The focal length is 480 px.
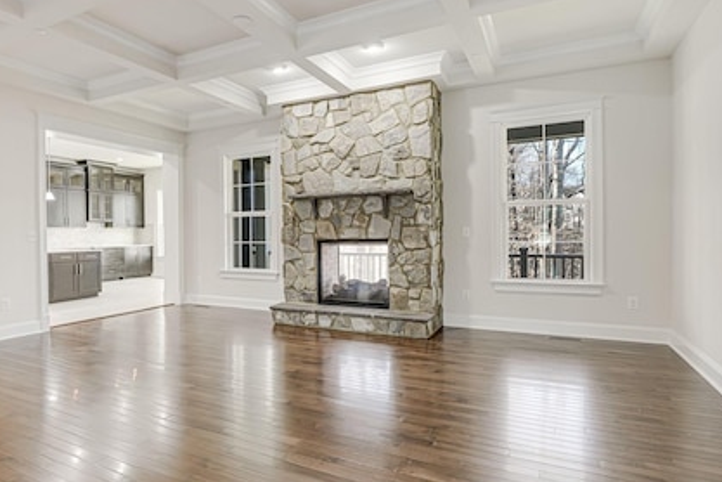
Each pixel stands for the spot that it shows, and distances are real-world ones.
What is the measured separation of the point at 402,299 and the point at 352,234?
101cm

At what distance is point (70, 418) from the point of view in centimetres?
279

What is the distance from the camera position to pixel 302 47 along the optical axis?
4339 mm

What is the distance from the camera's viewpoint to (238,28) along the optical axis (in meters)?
4.19

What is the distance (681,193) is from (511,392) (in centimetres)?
278

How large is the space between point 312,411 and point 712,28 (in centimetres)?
404

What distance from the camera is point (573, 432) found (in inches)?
117

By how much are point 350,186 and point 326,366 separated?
8.19 ft

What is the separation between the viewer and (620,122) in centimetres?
548

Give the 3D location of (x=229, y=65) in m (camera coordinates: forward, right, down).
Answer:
(4.70, -1.33, -1.75)

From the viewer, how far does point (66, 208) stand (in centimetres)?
978

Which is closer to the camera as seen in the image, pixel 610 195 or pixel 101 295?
pixel 610 195

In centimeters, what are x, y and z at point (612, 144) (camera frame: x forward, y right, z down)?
(551, 255, -100)

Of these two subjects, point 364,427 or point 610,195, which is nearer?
point 364,427

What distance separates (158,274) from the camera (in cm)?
1283

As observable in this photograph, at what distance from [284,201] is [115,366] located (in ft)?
10.2

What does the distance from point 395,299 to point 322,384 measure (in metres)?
2.32

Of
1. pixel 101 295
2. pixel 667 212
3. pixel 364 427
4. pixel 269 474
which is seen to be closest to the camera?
pixel 269 474

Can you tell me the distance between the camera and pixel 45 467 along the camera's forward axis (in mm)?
2190

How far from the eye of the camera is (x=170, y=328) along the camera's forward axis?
565 centimetres

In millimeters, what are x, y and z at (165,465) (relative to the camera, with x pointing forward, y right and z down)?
(2292, -983, 1121)

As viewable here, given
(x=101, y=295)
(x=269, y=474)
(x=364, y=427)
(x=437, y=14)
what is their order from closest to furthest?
(x=269, y=474) < (x=364, y=427) < (x=437, y=14) < (x=101, y=295)

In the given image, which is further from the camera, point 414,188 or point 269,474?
point 414,188
